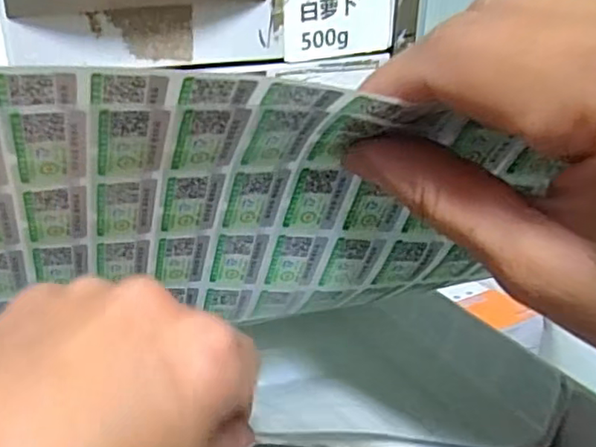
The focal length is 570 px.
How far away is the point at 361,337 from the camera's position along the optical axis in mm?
319

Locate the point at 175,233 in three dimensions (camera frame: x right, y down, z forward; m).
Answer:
(-0.040, 0.003, 0.177)

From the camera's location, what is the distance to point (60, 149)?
13.2 cm

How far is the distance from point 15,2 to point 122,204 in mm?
142

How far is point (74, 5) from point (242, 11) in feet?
0.272

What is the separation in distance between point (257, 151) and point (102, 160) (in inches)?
1.66

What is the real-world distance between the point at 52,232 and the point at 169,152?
4.5cm

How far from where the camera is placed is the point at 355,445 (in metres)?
0.217

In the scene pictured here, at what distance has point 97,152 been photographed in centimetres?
13.7

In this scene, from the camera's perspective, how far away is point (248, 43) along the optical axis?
11.66 inches

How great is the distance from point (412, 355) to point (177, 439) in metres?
0.203

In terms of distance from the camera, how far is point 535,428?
24.4 cm

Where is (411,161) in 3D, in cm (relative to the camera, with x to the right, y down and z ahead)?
(2.6, -1.5, 15.4)

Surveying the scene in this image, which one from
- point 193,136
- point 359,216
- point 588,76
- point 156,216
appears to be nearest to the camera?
point 588,76

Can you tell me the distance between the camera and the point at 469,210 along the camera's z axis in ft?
0.476

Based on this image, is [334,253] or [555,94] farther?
[334,253]

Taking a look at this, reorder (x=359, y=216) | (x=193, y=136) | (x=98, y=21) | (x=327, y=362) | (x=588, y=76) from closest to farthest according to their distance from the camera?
(x=588, y=76)
(x=193, y=136)
(x=359, y=216)
(x=98, y=21)
(x=327, y=362)

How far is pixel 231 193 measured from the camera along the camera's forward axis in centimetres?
17.1

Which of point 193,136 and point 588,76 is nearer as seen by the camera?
point 588,76

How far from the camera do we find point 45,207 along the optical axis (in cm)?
14.7

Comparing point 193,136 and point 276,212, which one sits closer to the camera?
point 193,136

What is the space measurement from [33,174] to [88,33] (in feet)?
0.504

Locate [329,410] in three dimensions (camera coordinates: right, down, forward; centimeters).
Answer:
(1.1, 7.7, 23.7)
